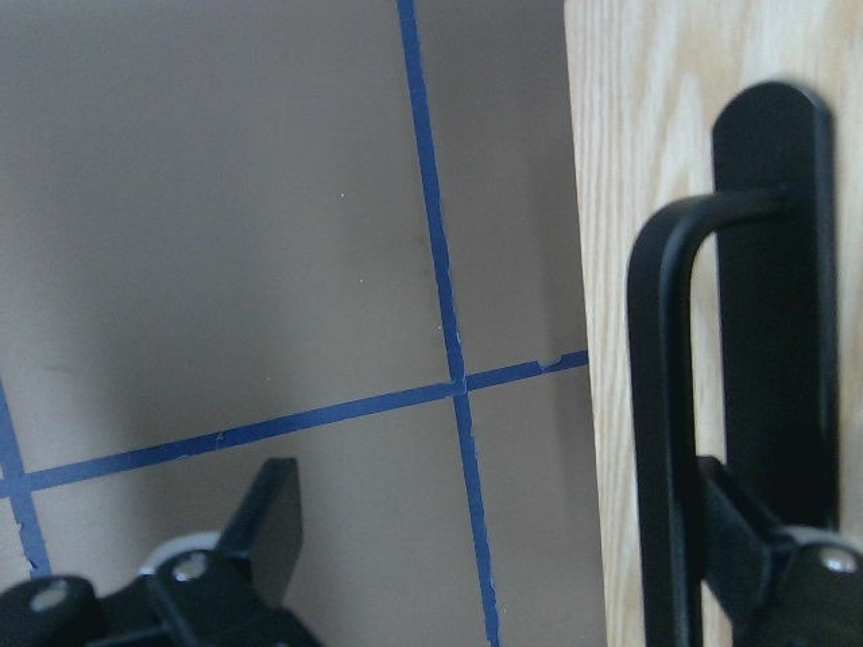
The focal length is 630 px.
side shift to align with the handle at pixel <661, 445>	0.036 m to the right
